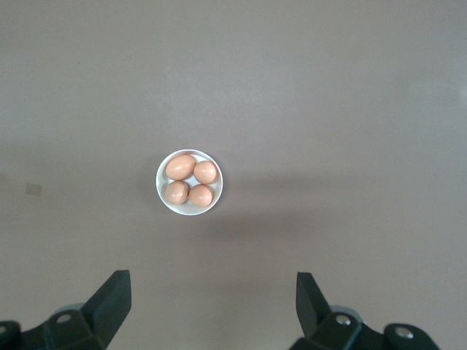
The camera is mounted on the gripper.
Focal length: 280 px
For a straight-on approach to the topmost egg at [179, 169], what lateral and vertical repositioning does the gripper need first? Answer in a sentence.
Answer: The end effector points straight at the topmost egg at [179, 169] after shifting 8.6 cm to the left and 3.2 cm up.
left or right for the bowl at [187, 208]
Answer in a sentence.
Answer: For alignment with the bowl at [187, 208], the direction of travel is left.
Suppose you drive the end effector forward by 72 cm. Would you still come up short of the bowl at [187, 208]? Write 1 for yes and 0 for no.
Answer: 0
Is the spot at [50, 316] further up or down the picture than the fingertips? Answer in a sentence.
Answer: In the picture, the spot at [50, 316] appears further down.
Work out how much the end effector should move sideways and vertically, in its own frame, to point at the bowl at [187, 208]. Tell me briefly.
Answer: It's 7.4 cm to the left and 4.0 cm down.
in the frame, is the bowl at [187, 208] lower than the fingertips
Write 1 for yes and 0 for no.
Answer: 0.
